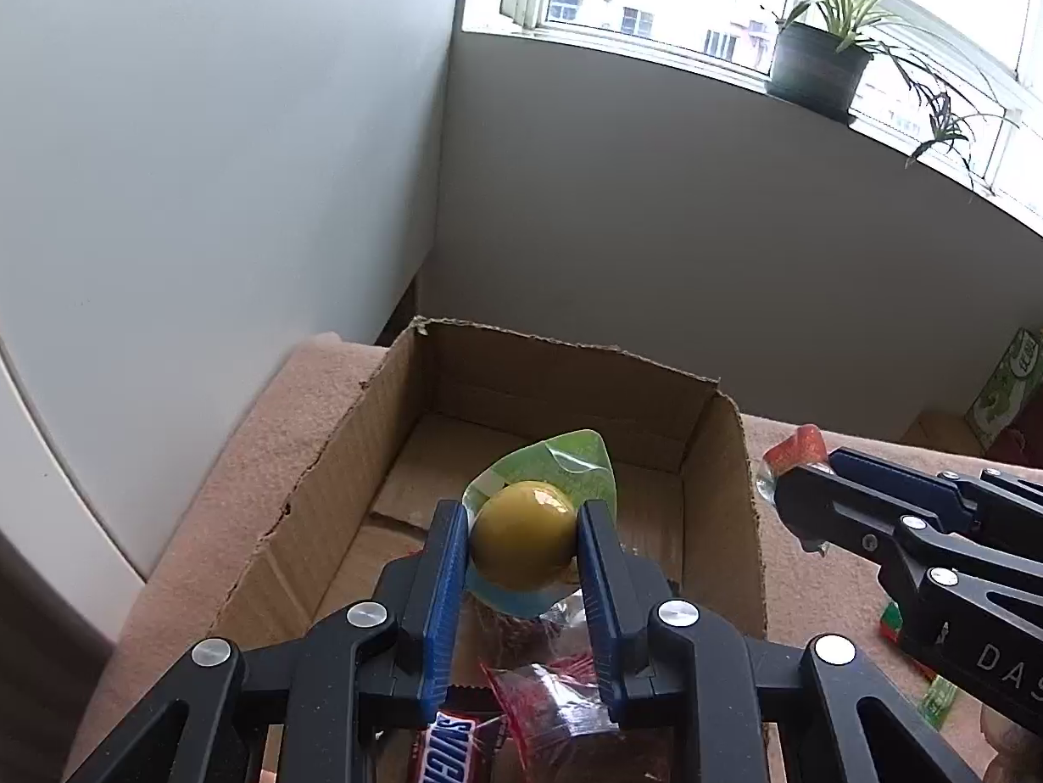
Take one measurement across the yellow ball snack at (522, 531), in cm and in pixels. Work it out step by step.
Real size ~ 2.4 cm
Edge pixels: (521, 591), (524, 481)
Apparent size = sqrt((524 - 521)**2 + (591 - 481)**2) = 110 px
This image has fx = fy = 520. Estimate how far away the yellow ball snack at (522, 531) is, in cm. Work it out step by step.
Distance = focal length * real size / apparent size = 520 * 2.4 / 110 = 11.3 cm
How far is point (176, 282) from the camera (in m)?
0.197
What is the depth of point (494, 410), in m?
0.280
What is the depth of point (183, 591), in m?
0.183
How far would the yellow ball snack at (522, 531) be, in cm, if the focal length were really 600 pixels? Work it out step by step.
Distance = focal length * real size / apparent size = 600 * 2.4 / 110 = 13.1 cm
